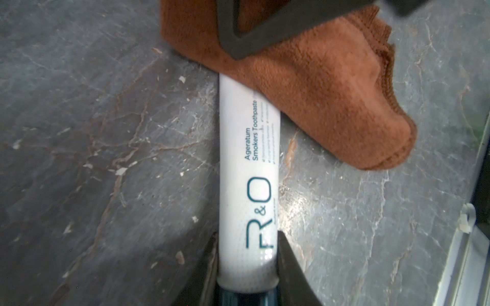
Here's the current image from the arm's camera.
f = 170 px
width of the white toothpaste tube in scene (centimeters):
3.0
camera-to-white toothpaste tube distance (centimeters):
9.7
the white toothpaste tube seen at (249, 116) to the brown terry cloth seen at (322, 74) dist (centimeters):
4.4
